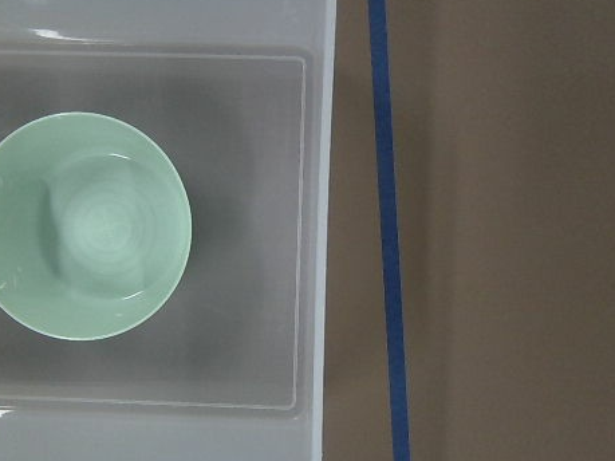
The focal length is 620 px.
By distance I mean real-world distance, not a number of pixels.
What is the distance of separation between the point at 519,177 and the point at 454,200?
3.9 cm

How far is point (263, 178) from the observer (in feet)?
1.210

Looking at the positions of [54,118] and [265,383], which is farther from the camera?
[265,383]

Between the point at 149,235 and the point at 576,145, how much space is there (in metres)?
0.255

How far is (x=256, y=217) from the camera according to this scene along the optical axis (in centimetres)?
36.9

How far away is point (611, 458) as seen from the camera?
36.1 cm

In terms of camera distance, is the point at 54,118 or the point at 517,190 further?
the point at 517,190

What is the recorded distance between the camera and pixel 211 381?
0.368 metres

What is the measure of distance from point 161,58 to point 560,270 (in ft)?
0.870

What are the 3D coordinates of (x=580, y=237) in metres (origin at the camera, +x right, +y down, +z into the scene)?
(0.159, 0.004, 0.364)

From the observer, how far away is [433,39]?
0.369m

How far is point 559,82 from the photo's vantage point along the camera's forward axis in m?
0.366

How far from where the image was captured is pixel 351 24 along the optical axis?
1.216 feet

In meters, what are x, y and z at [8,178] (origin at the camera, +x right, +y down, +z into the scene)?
(-0.164, -0.028, 0.344)

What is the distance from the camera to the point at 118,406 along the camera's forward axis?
0.369m

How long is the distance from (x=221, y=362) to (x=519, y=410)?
7.02 inches

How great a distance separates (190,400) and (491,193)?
0.215 metres

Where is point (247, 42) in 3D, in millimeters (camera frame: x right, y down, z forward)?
(-35, -109, 367)

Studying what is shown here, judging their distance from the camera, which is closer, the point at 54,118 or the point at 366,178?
the point at 54,118

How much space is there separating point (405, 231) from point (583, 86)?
0.434 feet

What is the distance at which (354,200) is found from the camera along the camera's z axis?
1.210ft
